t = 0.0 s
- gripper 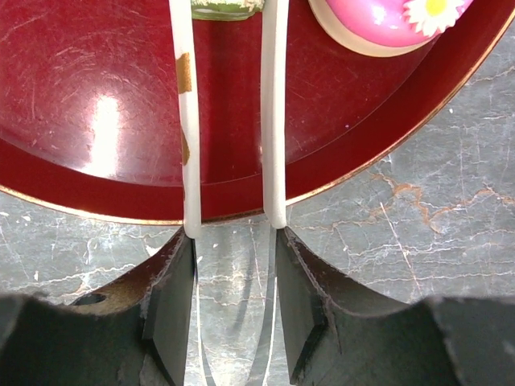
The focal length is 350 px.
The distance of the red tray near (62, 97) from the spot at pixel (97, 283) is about 9.7 centimeters.
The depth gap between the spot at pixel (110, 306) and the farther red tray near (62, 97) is 8.4 centimeters.
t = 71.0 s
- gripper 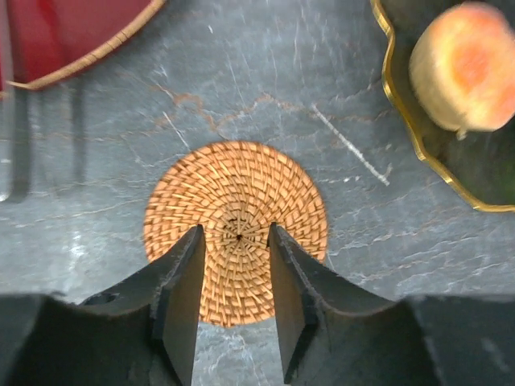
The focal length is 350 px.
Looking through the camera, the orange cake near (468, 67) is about 17.5 centimeters away.
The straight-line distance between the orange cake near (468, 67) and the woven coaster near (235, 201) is 13.7 centimeters.
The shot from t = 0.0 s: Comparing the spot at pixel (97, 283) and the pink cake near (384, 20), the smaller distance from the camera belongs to the pink cake near (384, 20).
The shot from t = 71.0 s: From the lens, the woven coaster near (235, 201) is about 20.4 centimeters away.
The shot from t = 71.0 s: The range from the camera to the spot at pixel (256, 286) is 20.5 centimeters.
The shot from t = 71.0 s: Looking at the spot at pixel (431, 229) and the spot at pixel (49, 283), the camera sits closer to the spot at pixel (49, 283).
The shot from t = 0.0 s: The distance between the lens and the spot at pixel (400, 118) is 15.6 centimeters.
